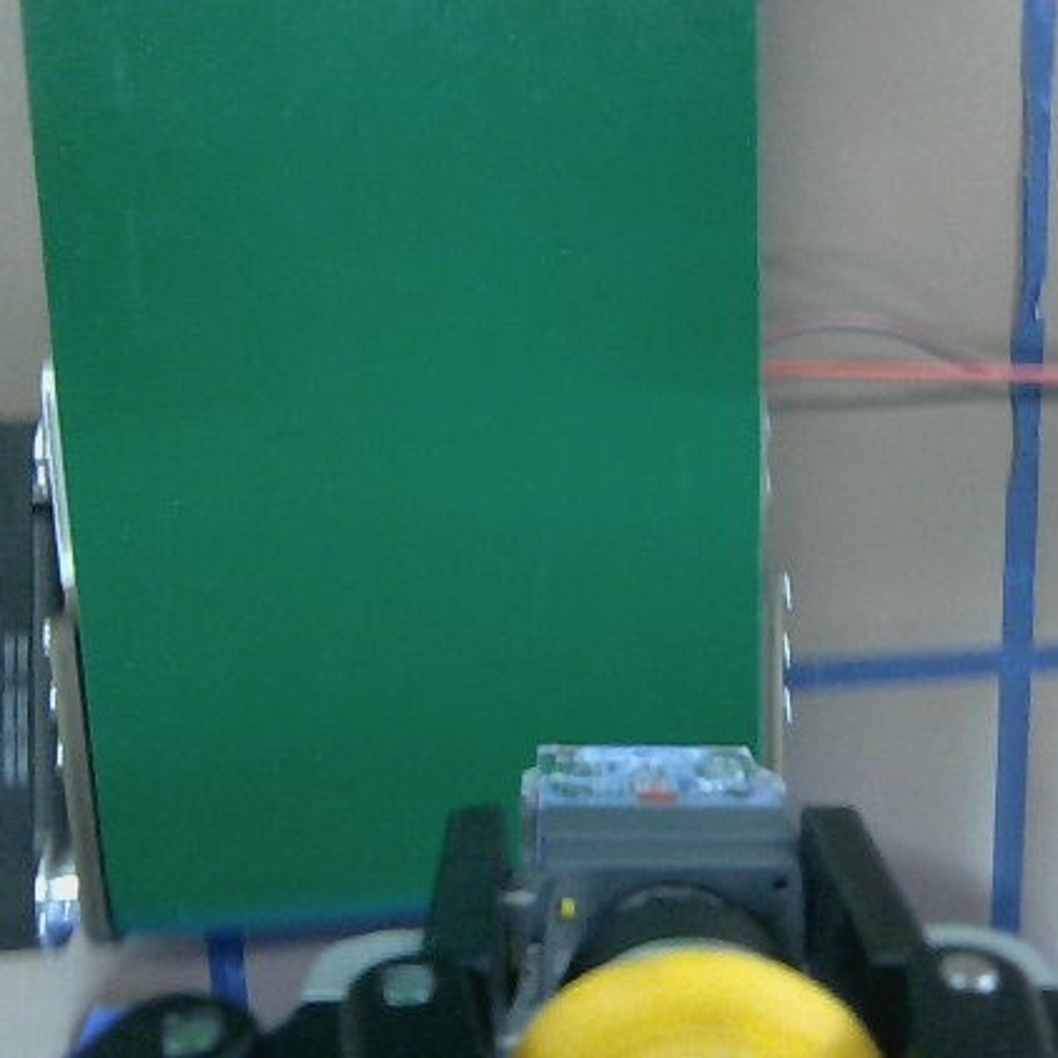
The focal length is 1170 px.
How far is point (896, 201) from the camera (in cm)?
32.7
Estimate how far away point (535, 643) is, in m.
0.26
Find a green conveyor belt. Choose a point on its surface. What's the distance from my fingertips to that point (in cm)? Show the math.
Where the fingertips would meet: pixel (652, 876), depth ≈ 16.0 cm
Green conveyor belt: pixel (397, 124), depth ≈ 24.0 cm
Forward = object depth - fingertip depth = 24.0 - 16.0 = 8.0 cm
Right of the fingertips ≈ -4.7 cm
Down from the fingertips ≈ -12.6 cm
Straight-line distance = √(forward² + right² + down²) = √(8.0² + (-4.7)² + (-12.6)²) = 15.6 cm
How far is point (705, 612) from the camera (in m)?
0.26
